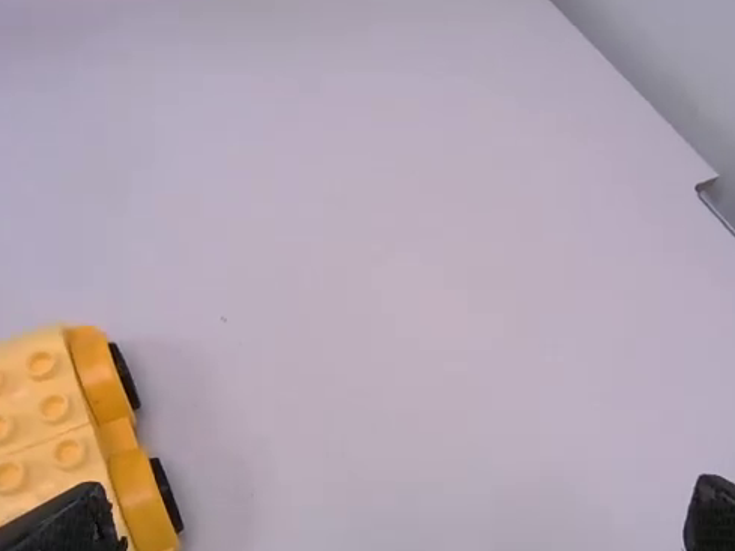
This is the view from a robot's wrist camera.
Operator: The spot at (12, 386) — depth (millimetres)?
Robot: About 187 mm.
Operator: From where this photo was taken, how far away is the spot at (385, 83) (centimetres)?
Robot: About 36.3 cm.
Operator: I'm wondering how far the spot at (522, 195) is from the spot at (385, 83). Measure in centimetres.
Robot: About 11.0 cm.
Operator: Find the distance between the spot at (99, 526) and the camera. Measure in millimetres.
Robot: About 92 mm.
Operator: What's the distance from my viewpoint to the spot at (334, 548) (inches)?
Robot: About 8.3 in.
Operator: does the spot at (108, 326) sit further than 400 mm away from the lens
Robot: No.
